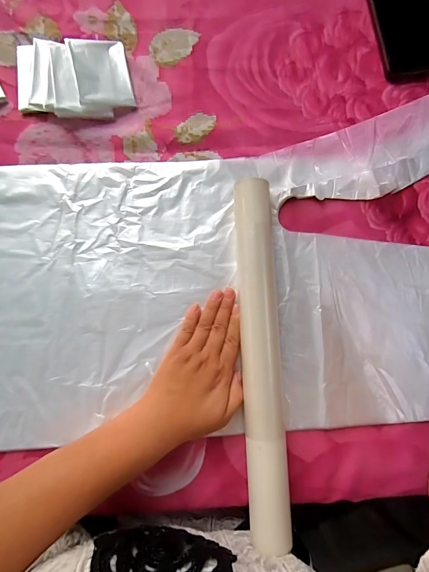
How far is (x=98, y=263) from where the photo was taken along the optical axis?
34.6 centimetres

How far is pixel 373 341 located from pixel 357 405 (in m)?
0.07

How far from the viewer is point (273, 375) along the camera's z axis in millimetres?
311

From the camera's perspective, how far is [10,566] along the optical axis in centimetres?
22.9

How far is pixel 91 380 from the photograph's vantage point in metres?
0.33

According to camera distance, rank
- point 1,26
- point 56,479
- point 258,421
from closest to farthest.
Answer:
1. point 56,479
2. point 258,421
3. point 1,26

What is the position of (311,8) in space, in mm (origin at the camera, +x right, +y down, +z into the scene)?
(123, -350, 395)

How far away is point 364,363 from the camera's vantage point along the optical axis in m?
0.34

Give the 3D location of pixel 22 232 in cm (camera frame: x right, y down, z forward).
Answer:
(-21.0, -5.9, 34.4)

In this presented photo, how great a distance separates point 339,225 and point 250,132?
0.15m

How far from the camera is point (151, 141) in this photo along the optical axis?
36.8 centimetres

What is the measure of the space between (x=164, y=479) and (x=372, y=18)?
1.952 feet

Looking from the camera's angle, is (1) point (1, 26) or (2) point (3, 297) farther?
(1) point (1, 26)

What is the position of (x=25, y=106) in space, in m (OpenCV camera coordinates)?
(-0.216, -0.205, 0.358)

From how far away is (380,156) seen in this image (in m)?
0.29

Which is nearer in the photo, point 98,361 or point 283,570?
point 283,570

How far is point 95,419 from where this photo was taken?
12.81 inches

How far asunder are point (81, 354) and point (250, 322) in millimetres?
181

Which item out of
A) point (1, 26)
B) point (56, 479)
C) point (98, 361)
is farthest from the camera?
point (1, 26)

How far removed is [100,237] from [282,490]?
0.32m

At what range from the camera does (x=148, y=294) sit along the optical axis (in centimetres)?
34.5

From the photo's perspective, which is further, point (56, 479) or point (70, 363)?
point (70, 363)

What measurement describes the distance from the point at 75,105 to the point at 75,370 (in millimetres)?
293
